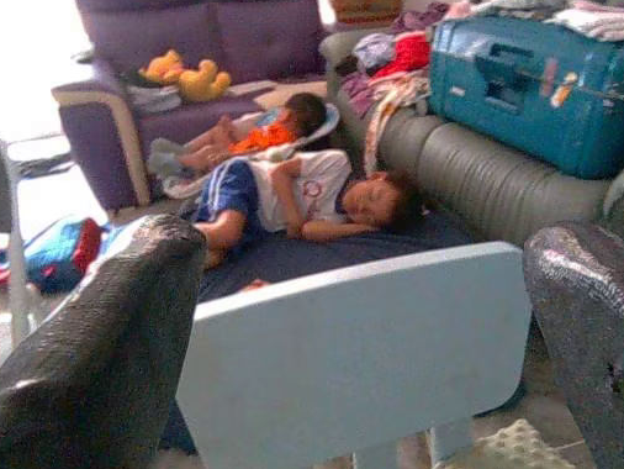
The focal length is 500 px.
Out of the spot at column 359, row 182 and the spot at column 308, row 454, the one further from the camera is the spot at column 359, row 182.
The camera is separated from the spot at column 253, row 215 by 120.2 centimetres.
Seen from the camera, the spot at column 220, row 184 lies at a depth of 118.1 centimetres.
